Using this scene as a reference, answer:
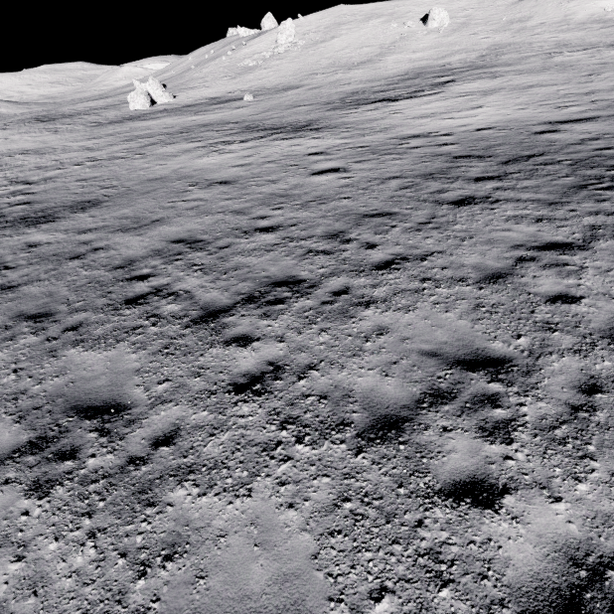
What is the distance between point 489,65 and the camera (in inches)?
1225

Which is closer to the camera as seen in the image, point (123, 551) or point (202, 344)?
point (123, 551)

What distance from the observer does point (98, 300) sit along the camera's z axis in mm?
7576

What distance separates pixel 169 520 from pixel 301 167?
45.7 ft

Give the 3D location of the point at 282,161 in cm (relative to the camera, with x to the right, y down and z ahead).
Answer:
(-119, -707, 1555)

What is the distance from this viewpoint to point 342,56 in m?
46.0

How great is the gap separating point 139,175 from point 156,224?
8012 millimetres

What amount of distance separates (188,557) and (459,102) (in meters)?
26.2

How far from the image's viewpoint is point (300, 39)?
54.1m

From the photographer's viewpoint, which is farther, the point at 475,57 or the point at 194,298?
the point at 475,57

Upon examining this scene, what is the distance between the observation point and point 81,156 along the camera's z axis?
76.2 feet

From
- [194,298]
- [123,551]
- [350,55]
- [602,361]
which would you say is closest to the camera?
[123,551]

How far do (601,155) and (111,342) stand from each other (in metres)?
15.9

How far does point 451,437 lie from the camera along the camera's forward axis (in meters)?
3.95

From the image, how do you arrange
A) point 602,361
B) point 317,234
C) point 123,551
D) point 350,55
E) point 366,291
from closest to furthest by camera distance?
point 123,551
point 602,361
point 366,291
point 317,234
point 350,55

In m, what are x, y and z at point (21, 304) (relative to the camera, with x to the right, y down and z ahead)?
(-7.10, -0.06, 7.88)

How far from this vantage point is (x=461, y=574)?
115 inches

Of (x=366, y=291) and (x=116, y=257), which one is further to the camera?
(x=116, y=257)

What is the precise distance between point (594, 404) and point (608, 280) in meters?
3.17

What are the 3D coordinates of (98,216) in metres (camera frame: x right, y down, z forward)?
(-8.27, -3.60, 12.65)

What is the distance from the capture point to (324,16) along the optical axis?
2297 inches

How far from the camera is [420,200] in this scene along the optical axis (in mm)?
9924

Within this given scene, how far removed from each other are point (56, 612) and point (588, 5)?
70.3m
